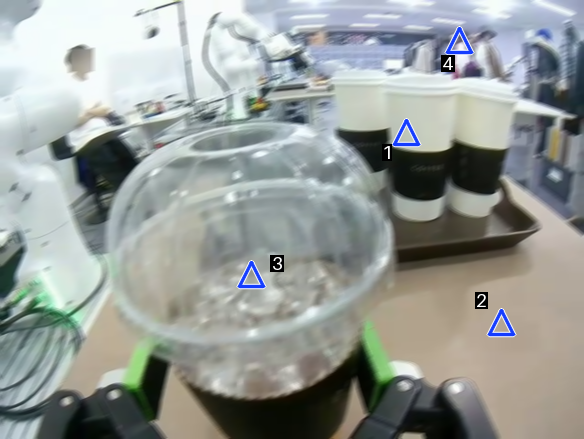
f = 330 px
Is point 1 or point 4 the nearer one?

point 1

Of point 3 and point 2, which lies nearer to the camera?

point 3

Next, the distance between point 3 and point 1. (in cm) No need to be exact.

31

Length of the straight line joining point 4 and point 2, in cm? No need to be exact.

624

